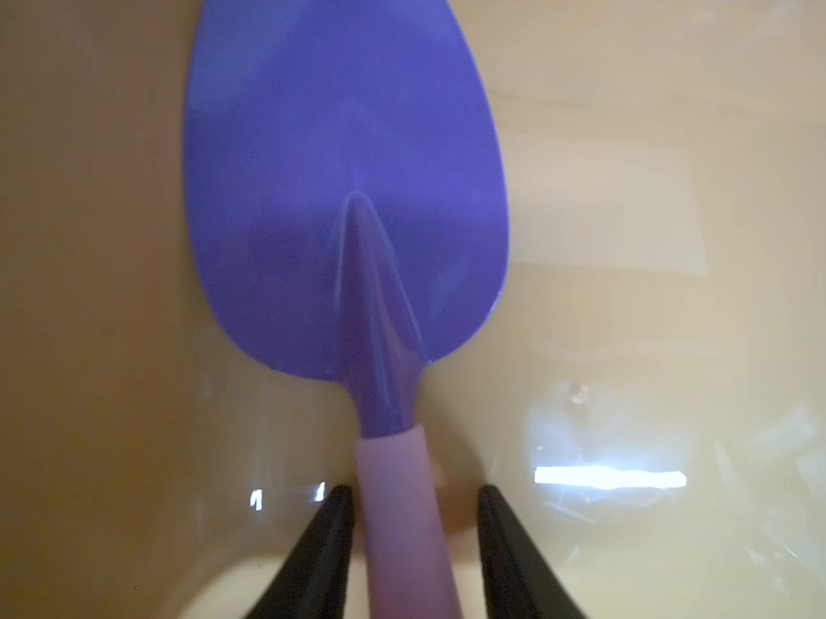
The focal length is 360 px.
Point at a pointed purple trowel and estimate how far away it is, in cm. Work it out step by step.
Pixel: (344, 178)
Edge pixels: (209, 302), (495, 302)
Size in pixels = 495 - 209 = 286 px
True size ≈ 7.2 cm
Depth = focal length * true size / size in pixels = 360 * 7.2 / 286 = 9.1 cm
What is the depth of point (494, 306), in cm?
9.1
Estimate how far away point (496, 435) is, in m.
0.096
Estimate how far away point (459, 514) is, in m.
0.098
